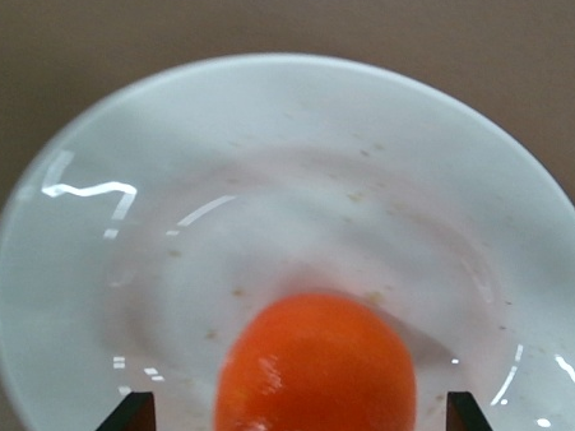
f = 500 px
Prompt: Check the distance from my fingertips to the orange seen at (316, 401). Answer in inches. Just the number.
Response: 0.3

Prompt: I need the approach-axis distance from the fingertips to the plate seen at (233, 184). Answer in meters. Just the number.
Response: 0.023

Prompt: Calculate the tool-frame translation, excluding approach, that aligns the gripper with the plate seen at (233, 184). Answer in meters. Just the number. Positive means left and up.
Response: [0.026, 0.072]

